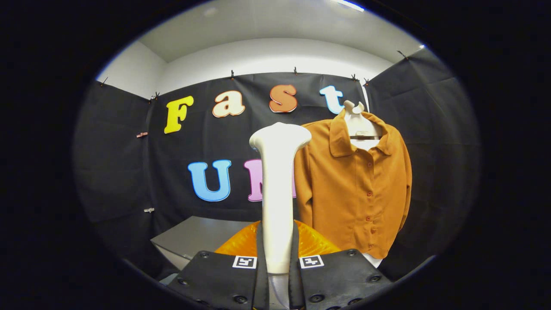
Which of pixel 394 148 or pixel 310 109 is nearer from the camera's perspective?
pixel 394 148

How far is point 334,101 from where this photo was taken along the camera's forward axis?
3.136ft

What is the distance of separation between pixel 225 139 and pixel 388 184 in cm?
91.0

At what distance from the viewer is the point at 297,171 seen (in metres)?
0.378

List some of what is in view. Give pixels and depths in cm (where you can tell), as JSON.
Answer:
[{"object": "orange shirt", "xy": [357, 189], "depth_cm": 34.5}, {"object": "white garment steamer", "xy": [277, 193], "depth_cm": 11.9}, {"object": "grey tabletop", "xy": [193, 237], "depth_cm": 37.0}, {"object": "hanger", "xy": [359, 125]}]

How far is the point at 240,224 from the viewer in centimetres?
50.7

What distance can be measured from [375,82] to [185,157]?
1686mm

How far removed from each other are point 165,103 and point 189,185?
85.1 centimetres

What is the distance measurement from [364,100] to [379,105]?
0.175 m

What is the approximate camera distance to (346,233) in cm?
32.3

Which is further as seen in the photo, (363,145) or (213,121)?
(213,121)

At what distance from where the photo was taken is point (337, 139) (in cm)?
35.7

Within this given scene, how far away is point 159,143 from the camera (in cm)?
81.2

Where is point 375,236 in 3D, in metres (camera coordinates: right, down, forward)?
(0.313, 0.278, 0.306)

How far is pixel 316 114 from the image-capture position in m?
0.940

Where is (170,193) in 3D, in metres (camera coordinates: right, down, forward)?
(-0.808, 0.284, 0.810)

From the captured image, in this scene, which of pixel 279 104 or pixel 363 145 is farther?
pixel 279 104

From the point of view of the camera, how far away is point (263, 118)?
35.57 inches
